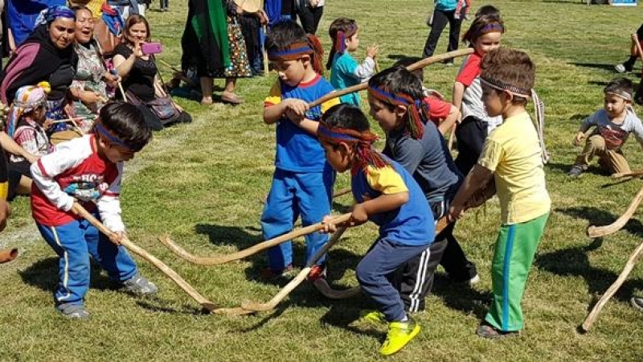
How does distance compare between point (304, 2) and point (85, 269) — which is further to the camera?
point (304, 2)

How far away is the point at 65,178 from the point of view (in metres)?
4.56

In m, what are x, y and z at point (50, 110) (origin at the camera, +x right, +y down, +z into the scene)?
(-2.62, -0.68, 7.54)

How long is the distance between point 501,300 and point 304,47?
1.94m

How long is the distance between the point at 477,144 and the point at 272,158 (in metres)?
3.59

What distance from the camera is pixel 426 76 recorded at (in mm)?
14211

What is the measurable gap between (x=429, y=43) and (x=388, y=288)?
450 inches

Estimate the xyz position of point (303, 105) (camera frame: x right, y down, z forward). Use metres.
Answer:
(-0.11, -0.47, 4.85)

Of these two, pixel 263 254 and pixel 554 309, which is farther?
pixel 263 254

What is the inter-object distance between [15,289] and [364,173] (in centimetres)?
263

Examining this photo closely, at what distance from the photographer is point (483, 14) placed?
18.4 feet

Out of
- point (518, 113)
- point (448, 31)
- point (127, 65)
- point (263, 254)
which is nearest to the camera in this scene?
point (518, 113)

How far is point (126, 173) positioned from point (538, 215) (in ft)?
16.3

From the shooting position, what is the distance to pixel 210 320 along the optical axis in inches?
188

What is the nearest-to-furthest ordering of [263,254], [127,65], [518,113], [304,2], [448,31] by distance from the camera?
[518,113], [263,254], [127,65], [304,2], [448,31]

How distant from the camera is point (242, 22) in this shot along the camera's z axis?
39.3ft

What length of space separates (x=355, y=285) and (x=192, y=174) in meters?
3.26

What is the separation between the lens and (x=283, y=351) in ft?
14.5

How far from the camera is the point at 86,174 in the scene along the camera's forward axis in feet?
15.0

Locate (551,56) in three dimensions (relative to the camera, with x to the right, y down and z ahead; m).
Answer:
(5.05, -2.72, 17.11)

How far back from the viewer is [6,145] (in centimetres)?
631

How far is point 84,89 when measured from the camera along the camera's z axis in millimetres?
7930

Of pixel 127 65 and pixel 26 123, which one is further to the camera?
pixel 127 65
